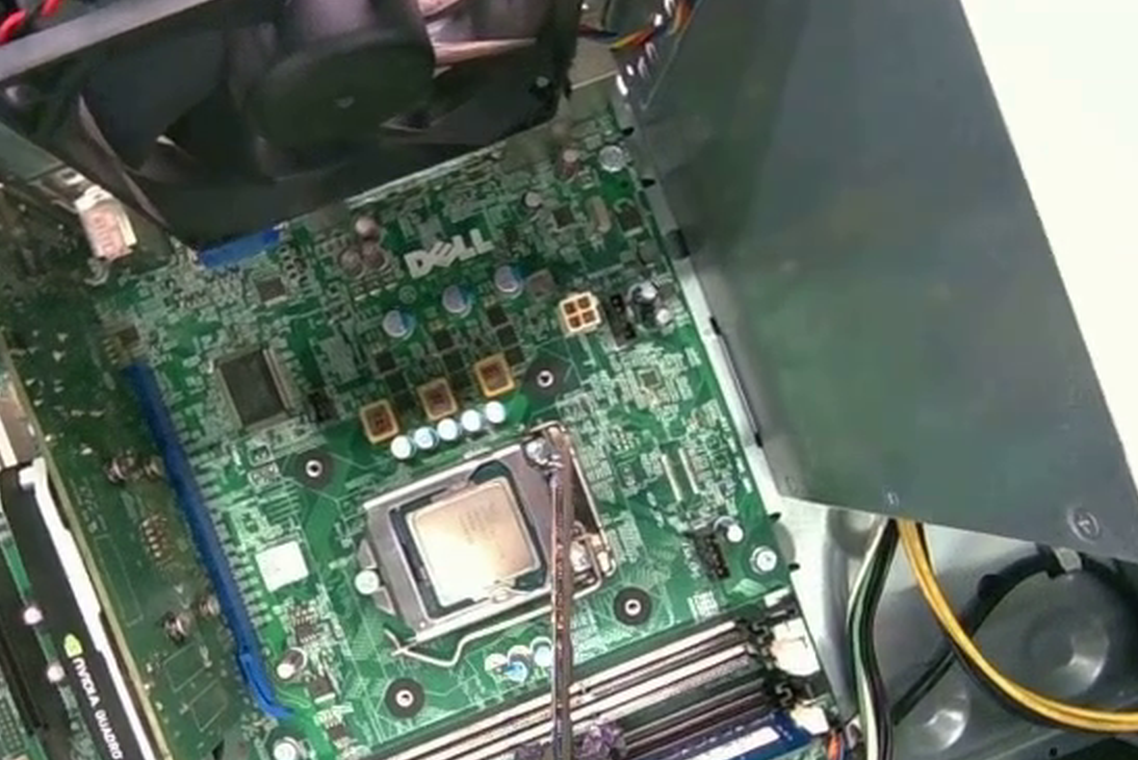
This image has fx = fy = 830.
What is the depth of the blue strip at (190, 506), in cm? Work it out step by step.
Real size ≈ 11.1 cm
Endpoints: (133, 362), (275, 718)
Size in pixels = sqrt((275 - 133)^2 + (718 - 362)^2) = 383 px
Depth = focal length * real size / size in pixels = 830 * 11.1 / 383 = 24.1 cm
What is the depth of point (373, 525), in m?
0.246
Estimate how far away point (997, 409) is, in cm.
14.1
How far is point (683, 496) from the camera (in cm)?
25.6
